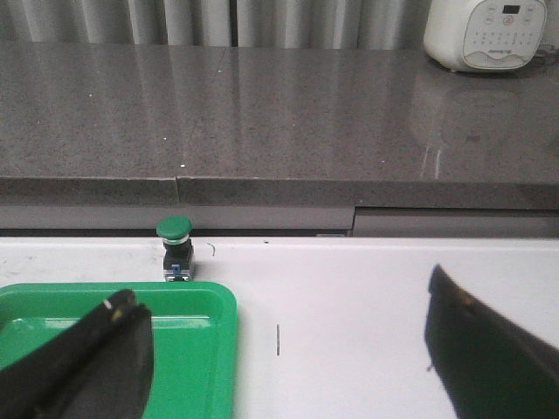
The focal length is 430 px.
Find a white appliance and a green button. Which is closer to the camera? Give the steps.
White appliance: at (489, 33), depth: about 82.4 cm
Green button: at (175, 247), depth: about 47.3 cm
Depths: 47.3 < 82.4
Closer: green button
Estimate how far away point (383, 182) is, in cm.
53.0
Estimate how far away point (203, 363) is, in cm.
41.2
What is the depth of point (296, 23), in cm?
103.8
